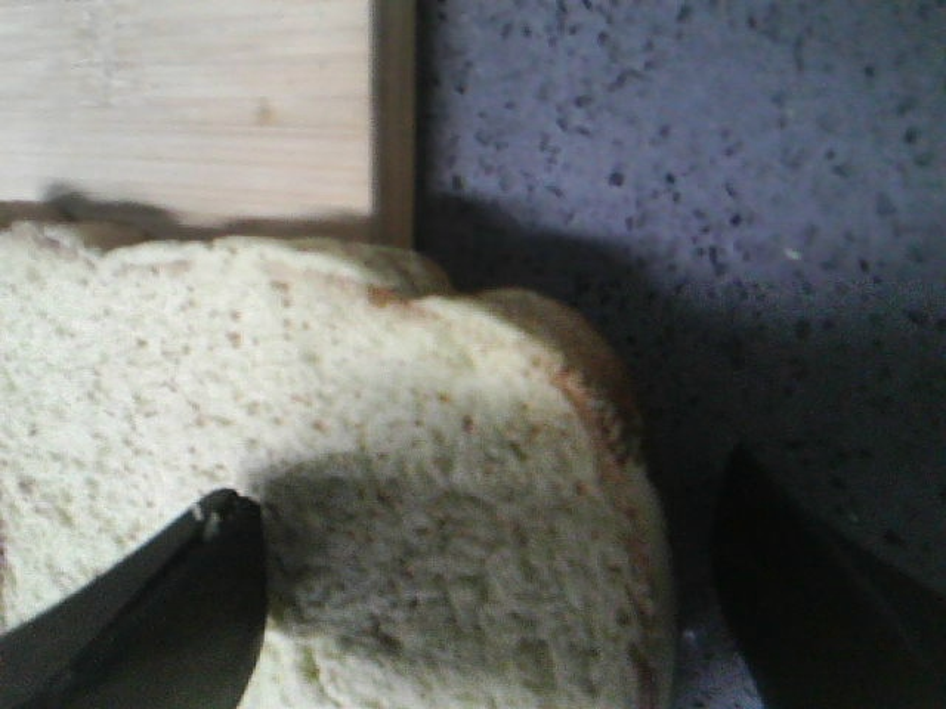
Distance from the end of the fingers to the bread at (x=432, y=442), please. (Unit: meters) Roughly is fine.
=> 0.02
